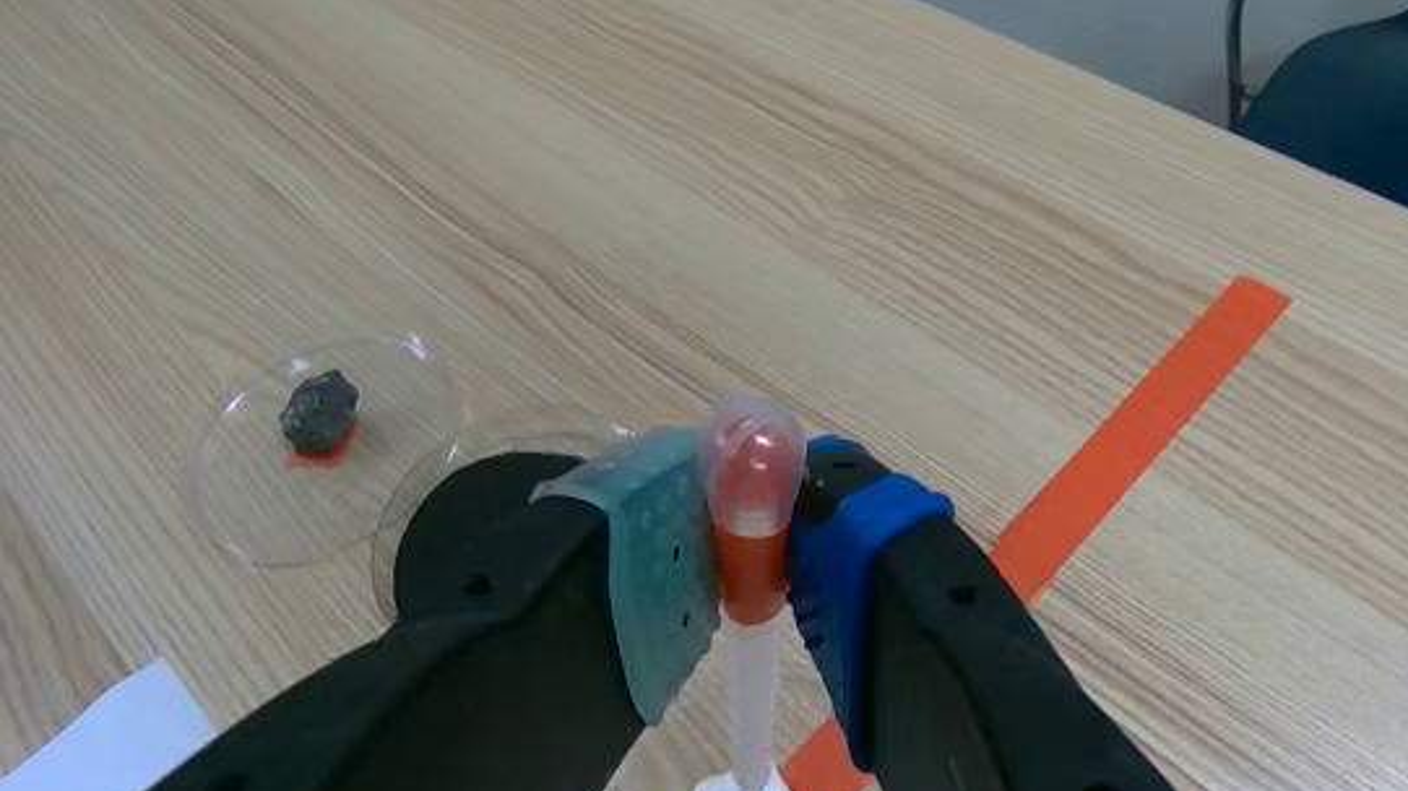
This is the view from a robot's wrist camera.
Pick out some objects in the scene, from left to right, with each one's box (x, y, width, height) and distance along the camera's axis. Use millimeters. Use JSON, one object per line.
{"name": "clear petri dish", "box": [182, 336, 281, 231], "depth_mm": 336}
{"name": "dark gray rock", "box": [281, 369, 78, 89], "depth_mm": 332}
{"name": "clear petri dish", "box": [370, 401, 262, 221], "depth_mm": 339}

